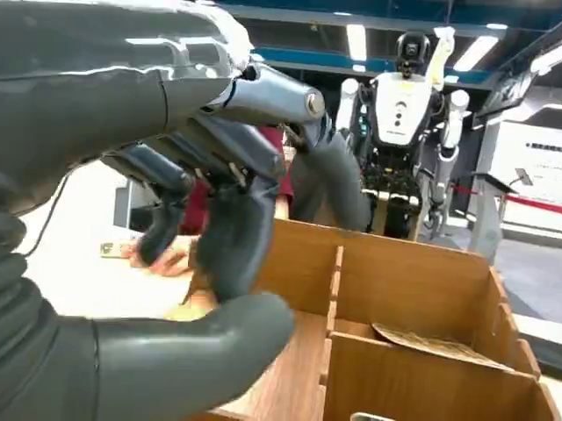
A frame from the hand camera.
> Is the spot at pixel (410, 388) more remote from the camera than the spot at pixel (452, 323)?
no
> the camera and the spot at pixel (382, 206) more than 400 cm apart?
no
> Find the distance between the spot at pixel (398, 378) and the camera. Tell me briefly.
The depth is 15.3 cm.
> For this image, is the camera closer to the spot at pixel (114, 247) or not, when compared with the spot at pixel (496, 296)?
no
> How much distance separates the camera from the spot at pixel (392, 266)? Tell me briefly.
21.9 cm from the camera.
